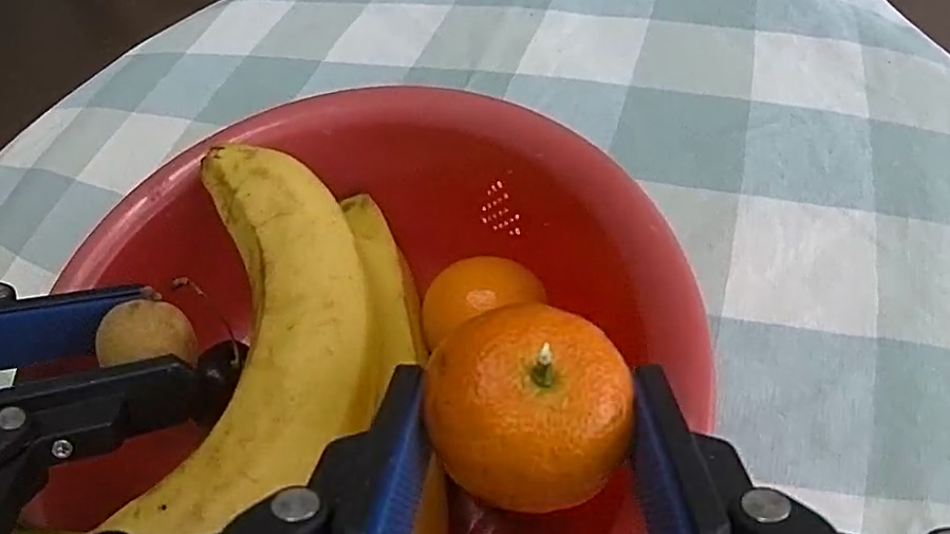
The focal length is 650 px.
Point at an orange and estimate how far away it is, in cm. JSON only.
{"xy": [531, 407], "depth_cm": 10.1}
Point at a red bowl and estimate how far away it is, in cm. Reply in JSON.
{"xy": [589, 196], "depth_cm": 17.0}
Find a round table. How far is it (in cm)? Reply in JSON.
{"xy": [895, 227], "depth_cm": 21.1}
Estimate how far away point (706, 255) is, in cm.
21.5
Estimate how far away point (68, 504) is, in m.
0.131
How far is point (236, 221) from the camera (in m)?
0.167
